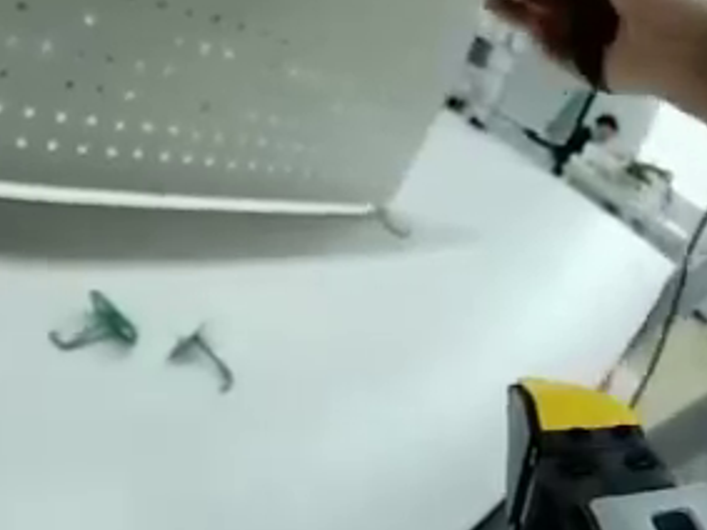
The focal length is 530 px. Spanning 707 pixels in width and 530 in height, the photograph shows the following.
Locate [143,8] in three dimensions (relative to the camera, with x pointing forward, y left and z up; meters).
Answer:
(0.329, 0.148, 0.184)

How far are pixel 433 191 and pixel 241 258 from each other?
1.818ft

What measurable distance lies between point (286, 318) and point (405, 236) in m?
0.309

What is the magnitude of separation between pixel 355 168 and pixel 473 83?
11.635 ft

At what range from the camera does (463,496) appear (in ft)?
1.126

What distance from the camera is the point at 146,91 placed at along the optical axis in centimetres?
37.7

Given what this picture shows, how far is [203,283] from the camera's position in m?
0.402

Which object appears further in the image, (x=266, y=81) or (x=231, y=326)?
(x=266, y=81)

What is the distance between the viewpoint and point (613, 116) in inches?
170.91

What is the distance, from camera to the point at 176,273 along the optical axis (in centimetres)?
39.4

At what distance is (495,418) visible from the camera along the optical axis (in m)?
0.439

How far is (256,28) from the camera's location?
0.407m

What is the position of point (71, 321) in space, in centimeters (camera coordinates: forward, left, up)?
(29.6, 17.0, -4.1)

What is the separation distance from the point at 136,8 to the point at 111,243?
0.182m

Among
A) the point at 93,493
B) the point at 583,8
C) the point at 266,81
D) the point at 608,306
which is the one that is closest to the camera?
the point at 93,493

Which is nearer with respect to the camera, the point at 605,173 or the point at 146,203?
the point at 146,203

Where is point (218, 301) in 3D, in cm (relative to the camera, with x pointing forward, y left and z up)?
(39.4, 10.0, -2.9)

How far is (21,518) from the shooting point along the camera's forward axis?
18.5 centimetres

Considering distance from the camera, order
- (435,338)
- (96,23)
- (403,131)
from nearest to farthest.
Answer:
(96,23), (435,338), (403,131)

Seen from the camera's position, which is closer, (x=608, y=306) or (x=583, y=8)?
(x=583, y=8)

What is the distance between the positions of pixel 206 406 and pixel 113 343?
0.069m

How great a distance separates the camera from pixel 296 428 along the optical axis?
0.327m

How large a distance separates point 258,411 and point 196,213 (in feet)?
0.758
